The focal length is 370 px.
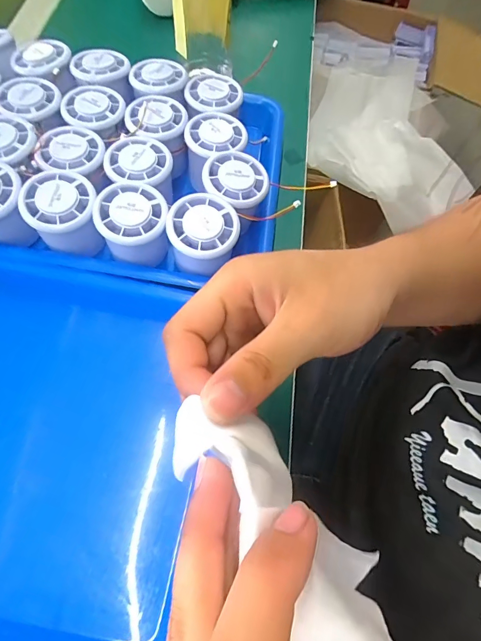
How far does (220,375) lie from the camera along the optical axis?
0.158m

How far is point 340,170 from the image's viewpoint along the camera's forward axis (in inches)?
30.63

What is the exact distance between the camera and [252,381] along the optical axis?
15.9cm

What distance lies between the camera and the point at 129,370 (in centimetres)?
31.2

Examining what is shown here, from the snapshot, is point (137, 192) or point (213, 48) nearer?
point (137, 192)

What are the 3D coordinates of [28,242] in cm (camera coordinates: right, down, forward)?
(-17.7, -6.5, 31.0)

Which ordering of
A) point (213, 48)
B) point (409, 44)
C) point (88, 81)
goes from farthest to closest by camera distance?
point (409, 44), point (213, 48), point (88, 81)

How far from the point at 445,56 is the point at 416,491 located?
1337 millimetres

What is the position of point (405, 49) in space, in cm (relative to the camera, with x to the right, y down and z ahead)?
(50.1, -82.6, 113.4)

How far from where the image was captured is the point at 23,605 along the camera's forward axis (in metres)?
0.229

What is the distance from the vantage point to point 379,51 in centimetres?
117.3

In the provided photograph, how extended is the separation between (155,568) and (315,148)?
786 millimetres

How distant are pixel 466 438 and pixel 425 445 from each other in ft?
0.098

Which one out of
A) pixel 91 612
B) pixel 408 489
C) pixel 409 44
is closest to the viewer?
pixel 91 612

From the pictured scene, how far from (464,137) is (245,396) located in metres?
1.222

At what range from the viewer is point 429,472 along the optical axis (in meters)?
0.272

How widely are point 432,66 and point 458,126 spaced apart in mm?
273

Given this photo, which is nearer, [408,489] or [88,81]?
[408,489]

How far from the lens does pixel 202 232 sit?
0.286 m

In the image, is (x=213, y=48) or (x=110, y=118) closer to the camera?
(x=110, y=118)

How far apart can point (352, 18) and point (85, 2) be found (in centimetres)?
96.1

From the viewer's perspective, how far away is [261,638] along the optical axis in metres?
0.089

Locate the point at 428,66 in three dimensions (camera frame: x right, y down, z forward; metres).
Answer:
(0.572, -0.771, 1.130)
